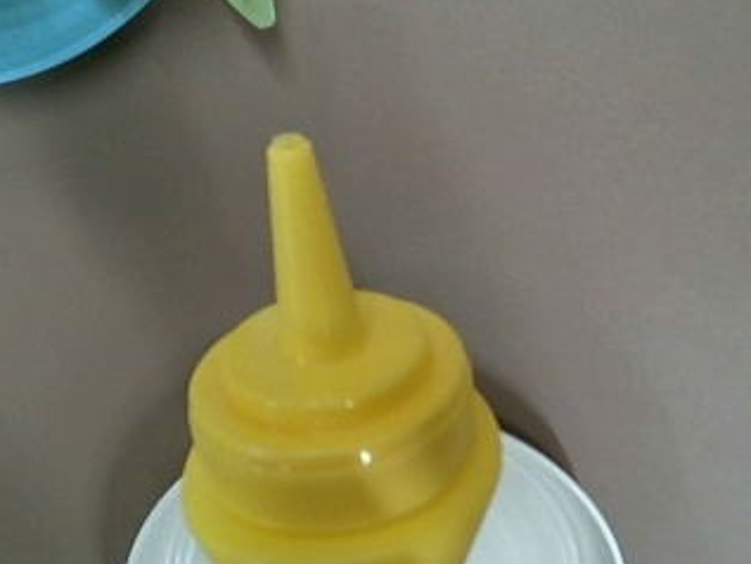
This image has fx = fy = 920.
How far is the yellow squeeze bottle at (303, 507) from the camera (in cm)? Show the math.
Real size ≈ 3.8 cm
Edges: (186, 479), (467, 548)
Apparent size = √((467 - 186)² + (548 - 479)²) = 289 px
Distance from the camera = focal length · real size / apparent size = 920 · 3.8 / 289 = 12.1 cm
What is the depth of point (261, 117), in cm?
31.1
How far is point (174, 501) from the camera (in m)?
0.343
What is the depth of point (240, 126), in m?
0.312
